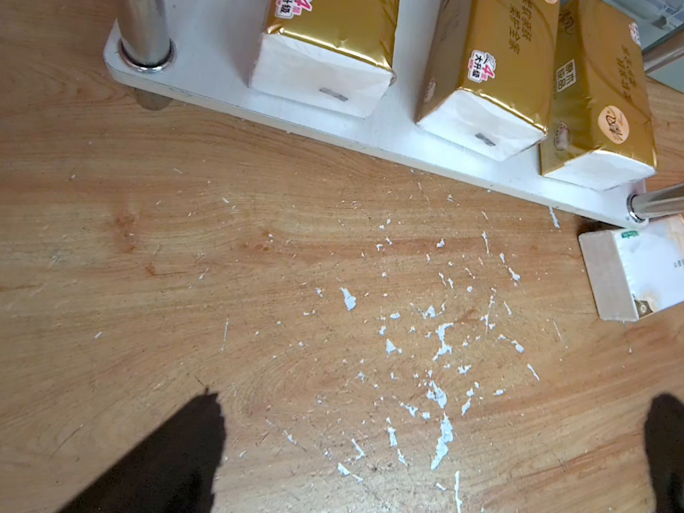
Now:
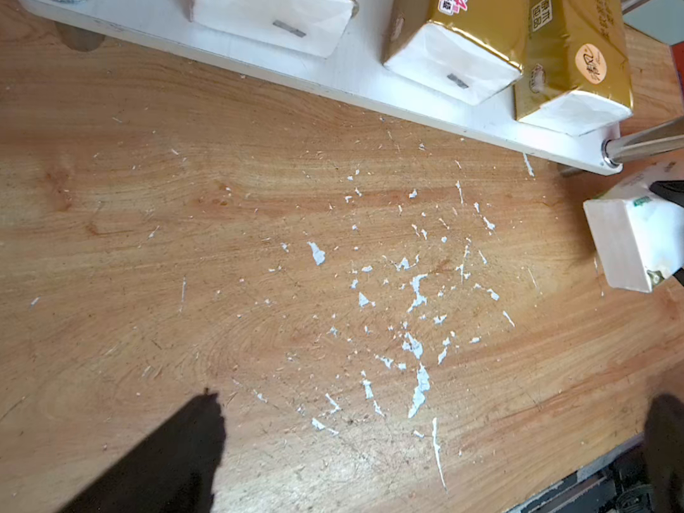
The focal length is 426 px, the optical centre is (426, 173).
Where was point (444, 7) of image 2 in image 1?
[474, 75]
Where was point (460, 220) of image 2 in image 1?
[486, 270]
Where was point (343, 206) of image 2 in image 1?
[374, 254]
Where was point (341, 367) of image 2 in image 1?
[367, 412]
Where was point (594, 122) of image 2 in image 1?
[618, 178]
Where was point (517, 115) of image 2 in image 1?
[542, 171]
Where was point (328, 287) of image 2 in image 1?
[357, 332]
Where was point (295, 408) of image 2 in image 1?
[322, 451]
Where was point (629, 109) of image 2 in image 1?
[652, 168]
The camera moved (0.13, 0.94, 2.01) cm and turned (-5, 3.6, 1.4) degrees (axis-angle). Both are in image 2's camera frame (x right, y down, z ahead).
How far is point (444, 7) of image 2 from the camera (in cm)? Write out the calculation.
Same point in image 1: (474, 75)
Lens distortion: small, but non-square pixels can throw off triangulation
Depth by eye: about 27.5 cm
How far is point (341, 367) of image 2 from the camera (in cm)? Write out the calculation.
Same point in image 1: (367, 412)
Lens distortion: small, but non-square pixels can throw off triangulation
Depth by eye: about 32.7 cm
